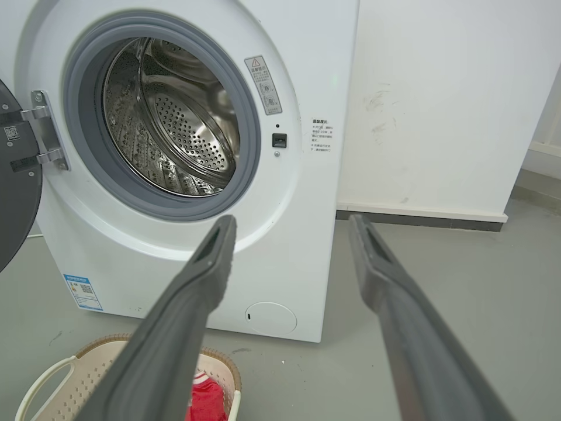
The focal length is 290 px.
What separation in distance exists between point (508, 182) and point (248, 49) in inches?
40.84

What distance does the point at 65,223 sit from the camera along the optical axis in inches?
23.12

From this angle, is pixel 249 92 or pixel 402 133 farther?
pixel 402 133

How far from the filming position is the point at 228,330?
70.1cm

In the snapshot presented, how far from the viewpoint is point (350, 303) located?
0.79 metres

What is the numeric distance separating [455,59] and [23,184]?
1089mm

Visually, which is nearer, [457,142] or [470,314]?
[470,314]

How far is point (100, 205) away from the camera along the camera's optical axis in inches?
22.60

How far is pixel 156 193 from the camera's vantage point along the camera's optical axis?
0.60 meters

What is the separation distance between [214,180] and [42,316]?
0.57 metres

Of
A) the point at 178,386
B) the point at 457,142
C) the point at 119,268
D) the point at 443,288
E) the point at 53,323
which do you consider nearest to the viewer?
the point at 178,386

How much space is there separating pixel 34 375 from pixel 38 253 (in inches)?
20.10

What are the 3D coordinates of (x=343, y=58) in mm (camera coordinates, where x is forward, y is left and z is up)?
(364, -80, 194)

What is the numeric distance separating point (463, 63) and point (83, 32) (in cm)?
94.6

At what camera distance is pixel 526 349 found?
0.65 metres

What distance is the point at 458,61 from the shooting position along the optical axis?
0.83 meters

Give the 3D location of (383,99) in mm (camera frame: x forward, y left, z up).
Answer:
(915, -326, 355)

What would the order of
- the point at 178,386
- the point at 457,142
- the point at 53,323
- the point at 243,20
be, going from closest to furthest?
the point at 178,386 → the point at 243,20 → the point at 53,323 → the point at 457,142

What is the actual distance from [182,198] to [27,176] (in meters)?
0.26

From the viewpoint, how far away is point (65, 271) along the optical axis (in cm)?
66.2

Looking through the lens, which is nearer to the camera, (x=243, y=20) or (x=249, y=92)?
(x=243, y=20)

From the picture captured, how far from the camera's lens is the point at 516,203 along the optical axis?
1.27 metres

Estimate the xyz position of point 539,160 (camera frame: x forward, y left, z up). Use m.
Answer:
(1.357, -1.266, 0.245)
